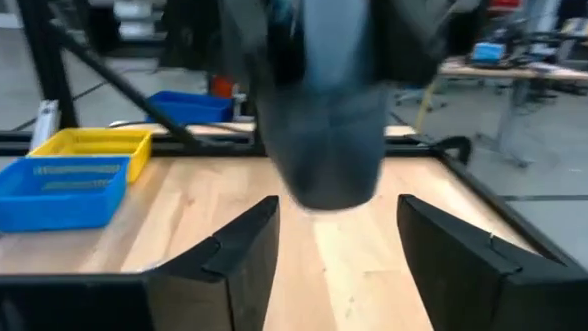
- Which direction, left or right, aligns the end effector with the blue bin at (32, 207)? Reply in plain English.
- In the photo, the blue bin at (32, 207) is found to the left of the gripper.
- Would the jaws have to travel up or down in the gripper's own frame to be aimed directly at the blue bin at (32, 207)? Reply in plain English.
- In the tool frame, pointing straight at the blue bin at (32, 207) requires the gripper to move down.
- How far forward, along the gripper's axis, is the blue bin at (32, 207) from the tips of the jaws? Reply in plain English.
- Along the tool axis, the blue bin at (32, 207) sits beyond the tool tip by 244 mm.
